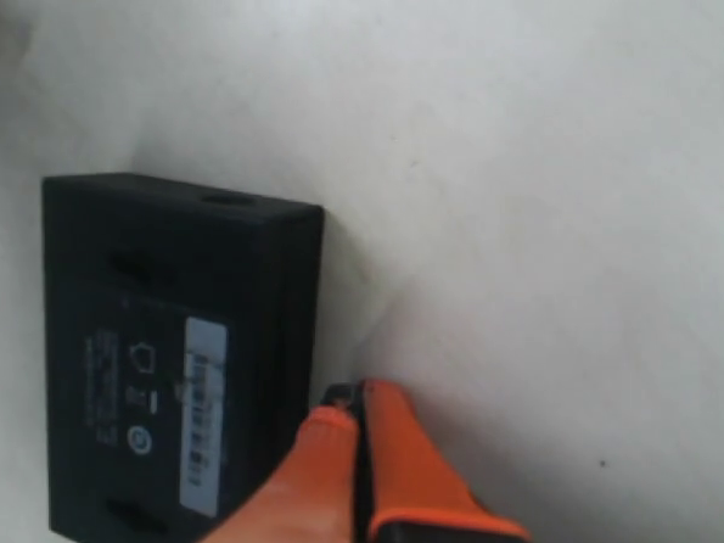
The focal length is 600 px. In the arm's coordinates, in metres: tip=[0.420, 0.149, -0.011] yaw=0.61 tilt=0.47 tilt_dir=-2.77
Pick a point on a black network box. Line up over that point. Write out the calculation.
Black network box: pixel (162, 365)
Going straight down, the gripper lands at: (376, 414)
Gap right in the image ≈ -0.032 m
Gap up in the image ≈ 0.015 m
Image right, in the arm's axes = (cos(yaw), sin(yaw)) = (cos(0.61), sin(0.61)) = (0.820, 0.573)
Image up, in the arm's axes = (-sin(yaw), cos(yaw)) = (-0.573, 0.820)
Move = gap right × image right + gap up × image up = -0.032 × (0.820, 0.573) + 0.015 × (-0.573, 0.820) = (-0.035, -0.006) m
Goal = tip + move = (0.420, 0.149) + (-0.035, -0.006) = (0.385, 0.143) m
Length of the move = √((-0.035)² + (-0.006)²) = 0.036 m
Lined up already (within 0.02 m)? 0.036 ≥ 0.02, so no
